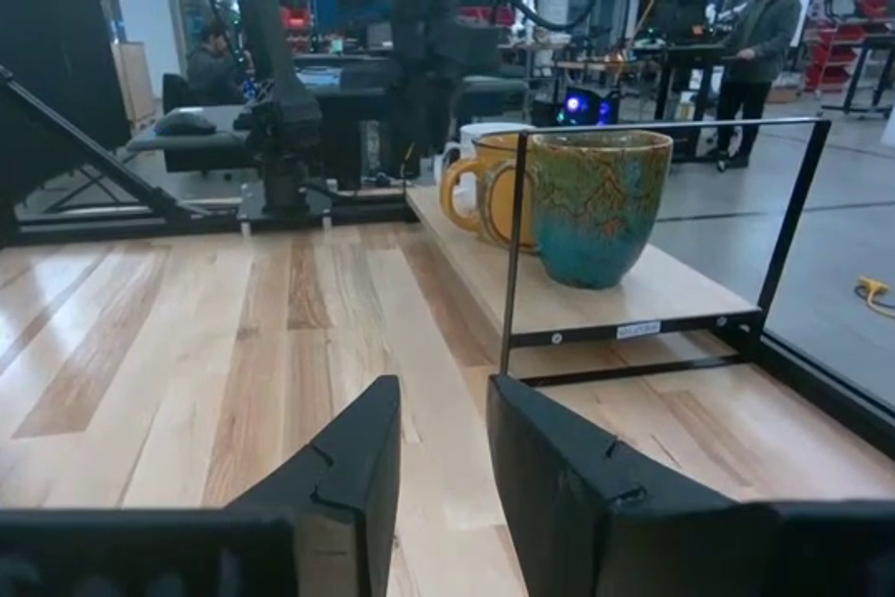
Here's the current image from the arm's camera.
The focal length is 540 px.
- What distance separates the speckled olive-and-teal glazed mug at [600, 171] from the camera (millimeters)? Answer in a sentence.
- I'd estimate 380 mm.
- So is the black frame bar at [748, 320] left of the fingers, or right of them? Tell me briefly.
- Going by the photo, right.
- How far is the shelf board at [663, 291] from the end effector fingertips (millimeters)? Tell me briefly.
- 387 mm, roughly.
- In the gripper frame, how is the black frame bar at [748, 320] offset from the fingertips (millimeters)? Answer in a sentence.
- The gripper should go 260 mm right, 101 mm down and 279 mm forward.
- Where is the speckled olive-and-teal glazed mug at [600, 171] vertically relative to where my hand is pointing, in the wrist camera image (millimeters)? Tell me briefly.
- A correction of 8 mm up.
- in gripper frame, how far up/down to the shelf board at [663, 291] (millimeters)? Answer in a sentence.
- The up/down offset of the shelf board at [663, 291] from the tool axis, in the gripper's frame, is 89 mm down.
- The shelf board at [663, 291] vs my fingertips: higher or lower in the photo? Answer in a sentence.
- The shelf board at [663, 291] is higher in the photo.
